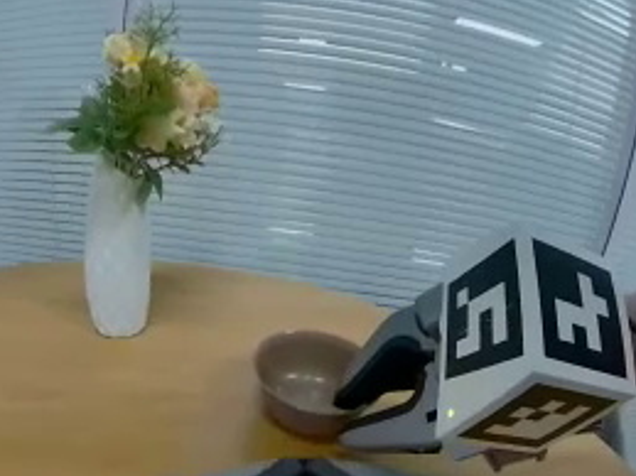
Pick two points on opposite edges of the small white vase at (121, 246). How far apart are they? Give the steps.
Actual size ≈ 6.8 cm
Endpoints: (87, 245), (151, 248)
Size in pixels = √((151 - 87)² + (248 - 245)²) = 64 px
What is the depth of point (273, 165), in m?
0.692
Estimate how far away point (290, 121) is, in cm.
66.0
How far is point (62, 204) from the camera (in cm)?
73.0
